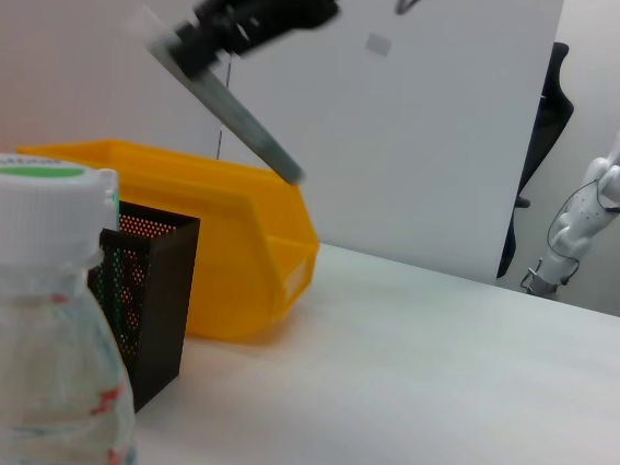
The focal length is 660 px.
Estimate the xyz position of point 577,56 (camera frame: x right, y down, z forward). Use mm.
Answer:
(898, -591, 2264)

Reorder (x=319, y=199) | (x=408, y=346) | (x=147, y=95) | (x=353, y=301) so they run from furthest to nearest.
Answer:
1. (x=319, y=199)
2. (x=147, y=95)
3. (x=353, y=301)
4. (x=408, y=346)

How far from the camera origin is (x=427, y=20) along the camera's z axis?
0.805 meters

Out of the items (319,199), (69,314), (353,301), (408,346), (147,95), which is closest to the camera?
(69,314)

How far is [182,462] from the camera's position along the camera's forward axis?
0.352 meters

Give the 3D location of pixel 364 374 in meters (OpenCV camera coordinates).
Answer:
(0.041, 0.107, 0.497)

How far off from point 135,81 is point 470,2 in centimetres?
39.5

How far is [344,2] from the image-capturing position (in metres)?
0.829

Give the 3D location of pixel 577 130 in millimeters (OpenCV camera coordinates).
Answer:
(920, -350, 2314)

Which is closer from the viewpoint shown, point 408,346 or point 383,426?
point 383,426

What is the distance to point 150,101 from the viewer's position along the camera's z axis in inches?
29.84

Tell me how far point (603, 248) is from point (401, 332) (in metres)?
1.995

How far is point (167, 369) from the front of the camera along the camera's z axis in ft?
1.394

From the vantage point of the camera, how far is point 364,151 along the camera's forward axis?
2.808 ft

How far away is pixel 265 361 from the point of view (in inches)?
19.32

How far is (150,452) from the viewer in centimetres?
35.6

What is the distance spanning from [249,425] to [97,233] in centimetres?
28.1

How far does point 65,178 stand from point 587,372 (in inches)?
21.37

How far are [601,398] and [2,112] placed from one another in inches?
21.47

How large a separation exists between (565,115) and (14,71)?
1.848 metres

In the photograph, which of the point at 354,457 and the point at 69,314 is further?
the point at 354,457

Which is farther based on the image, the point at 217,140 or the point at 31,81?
the point at 217,140

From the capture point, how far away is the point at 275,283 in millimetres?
485
